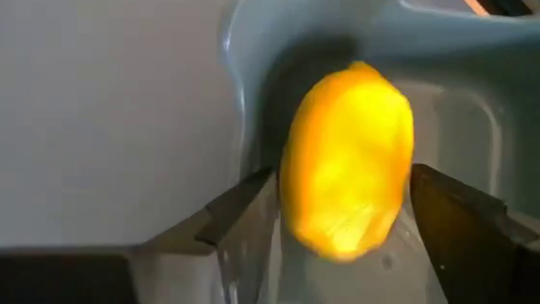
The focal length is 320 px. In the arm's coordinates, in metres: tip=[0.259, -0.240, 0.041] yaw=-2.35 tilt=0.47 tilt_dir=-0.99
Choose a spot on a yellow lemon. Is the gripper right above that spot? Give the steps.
Yellow lemon: at (348, 158)
Where the gripper would land: (335, 185)
Gap right in the picture ≈ 0.004 m
Gap up in the picture ≈ 0.010 m
Picture right, in the arm's axes = (cos(yaw), sin(yaw)) = (cos(-2.35), sin(-2.35)) = (-0.703, -0.711)
Picture up, in the arm's axes = (-sin(yaw), cos(yaw)) = (0.711, -0.703)
Move = gap right × picture right + gap up × picture up = 0.004 × (-0.703, -0.711) + 0.010 × (0.711, -0.703) = (0.004, -0.010) m
New position = tip + move = (0.259, -0.240) + (0.004, -0.010) = (0.263, -0.250) m
Length of the move = √(0.004² + (-0.010)²) = 0.011 m
Lined up (within 0.02 m)? 0.011 < 0.02, so yes
